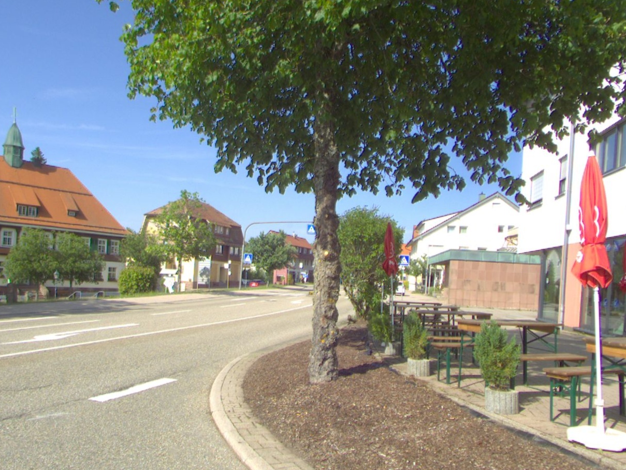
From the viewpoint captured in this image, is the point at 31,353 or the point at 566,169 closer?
the point at 31,353

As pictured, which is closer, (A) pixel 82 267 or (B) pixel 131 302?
(B) pixel 131 302

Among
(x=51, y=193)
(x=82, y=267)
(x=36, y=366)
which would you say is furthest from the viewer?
(x=51, y=193)

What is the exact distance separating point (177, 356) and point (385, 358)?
3.86 metres

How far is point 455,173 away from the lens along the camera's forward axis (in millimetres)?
8149

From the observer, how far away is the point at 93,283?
212ft

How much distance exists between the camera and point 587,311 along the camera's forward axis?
16.1 meters

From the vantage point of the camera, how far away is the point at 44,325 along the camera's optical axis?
12.8 m

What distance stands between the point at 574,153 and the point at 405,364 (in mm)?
12200

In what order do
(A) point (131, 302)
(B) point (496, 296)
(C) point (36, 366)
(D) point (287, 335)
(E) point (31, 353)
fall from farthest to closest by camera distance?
(B) point (496, 296)
(A) point (131, 302)
(D) point (287, 335)
(E) point (31, 353)
(C) point (36, 366)

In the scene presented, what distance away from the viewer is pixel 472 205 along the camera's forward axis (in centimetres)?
6781

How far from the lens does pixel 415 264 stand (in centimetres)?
6359

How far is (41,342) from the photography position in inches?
399

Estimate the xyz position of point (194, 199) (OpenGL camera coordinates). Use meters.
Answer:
(-7.79, 2.25, -32.81)

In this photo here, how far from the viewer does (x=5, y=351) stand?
8825 mm

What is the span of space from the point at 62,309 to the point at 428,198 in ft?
51.0

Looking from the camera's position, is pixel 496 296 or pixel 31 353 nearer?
pixel 31 353

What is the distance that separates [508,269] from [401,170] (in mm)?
27559

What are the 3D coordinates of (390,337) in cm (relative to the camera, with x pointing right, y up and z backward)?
(128, -166, -867)

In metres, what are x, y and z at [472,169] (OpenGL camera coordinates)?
(2.48, 0.98, -8.51)

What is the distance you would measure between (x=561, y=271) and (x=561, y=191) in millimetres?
2842

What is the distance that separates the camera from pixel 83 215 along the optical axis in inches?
2553

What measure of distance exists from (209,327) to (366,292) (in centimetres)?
521
